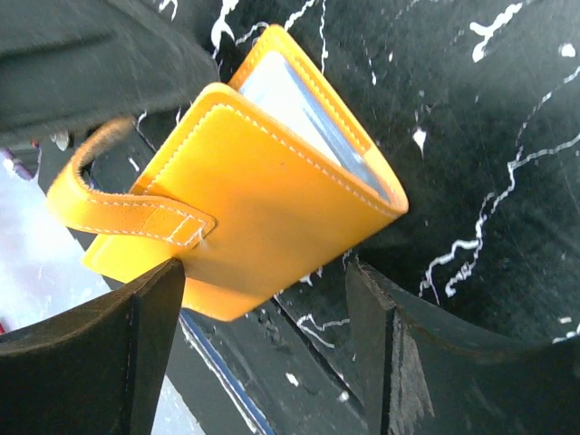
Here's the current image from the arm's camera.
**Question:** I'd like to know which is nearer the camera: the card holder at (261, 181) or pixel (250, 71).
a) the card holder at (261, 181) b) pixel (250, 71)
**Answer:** a

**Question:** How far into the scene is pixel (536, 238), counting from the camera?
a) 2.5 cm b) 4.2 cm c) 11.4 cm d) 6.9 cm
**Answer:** c

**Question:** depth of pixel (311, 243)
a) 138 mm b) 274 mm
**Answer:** a

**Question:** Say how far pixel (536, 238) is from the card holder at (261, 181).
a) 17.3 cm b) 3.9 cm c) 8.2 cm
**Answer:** c

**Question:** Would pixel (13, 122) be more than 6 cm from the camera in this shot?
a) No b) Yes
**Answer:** b

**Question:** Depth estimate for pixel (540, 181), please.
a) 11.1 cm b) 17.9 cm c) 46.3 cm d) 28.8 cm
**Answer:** a

